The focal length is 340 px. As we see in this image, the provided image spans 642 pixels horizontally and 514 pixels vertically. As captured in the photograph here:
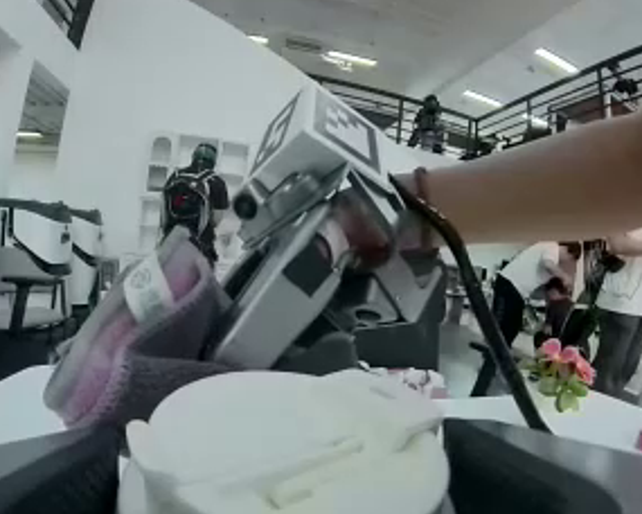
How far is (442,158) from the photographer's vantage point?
5783mm

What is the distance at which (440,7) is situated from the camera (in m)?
5.902

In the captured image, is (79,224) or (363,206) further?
(79,224)

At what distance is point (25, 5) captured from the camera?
1.750 meters

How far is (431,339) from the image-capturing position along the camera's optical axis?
129.9 cm

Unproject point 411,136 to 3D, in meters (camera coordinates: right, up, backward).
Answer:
(1.710, 2.264, -6.161)

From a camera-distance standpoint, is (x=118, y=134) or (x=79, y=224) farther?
(x=118, y=134)

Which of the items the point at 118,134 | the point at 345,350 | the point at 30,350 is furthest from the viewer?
the point at 118,134

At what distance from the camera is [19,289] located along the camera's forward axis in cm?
106.8

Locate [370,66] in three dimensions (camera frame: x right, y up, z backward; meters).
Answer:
(1.284, 4.709, -7.812)

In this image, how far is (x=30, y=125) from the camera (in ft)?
12.821

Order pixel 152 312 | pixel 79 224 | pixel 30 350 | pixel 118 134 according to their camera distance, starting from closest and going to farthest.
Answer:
pixel 152 312 → pixel 30 350 → pixel 79 224 → pixel 118 134

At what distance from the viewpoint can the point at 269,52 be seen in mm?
3233

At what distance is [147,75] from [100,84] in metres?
0.509

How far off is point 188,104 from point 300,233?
3.440 meters

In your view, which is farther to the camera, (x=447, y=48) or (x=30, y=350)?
(x=447, y=48)

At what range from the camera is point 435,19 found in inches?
245.11

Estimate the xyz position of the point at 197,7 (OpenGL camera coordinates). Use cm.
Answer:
(-125.9, 267.1, -300.3)

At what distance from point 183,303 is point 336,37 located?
339.03 inches

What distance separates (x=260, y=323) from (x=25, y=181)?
6.569 metres

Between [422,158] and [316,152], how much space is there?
5964mm

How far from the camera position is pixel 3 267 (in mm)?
1440

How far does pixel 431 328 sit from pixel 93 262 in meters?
2.687
